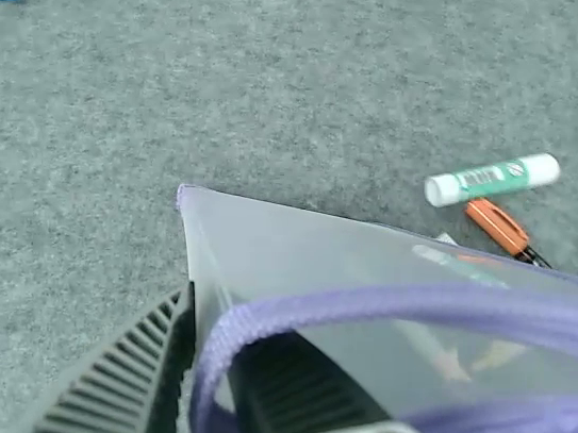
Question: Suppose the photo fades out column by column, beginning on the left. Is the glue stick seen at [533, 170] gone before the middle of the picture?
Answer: No.

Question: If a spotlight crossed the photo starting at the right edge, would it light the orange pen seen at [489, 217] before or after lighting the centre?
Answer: Before.

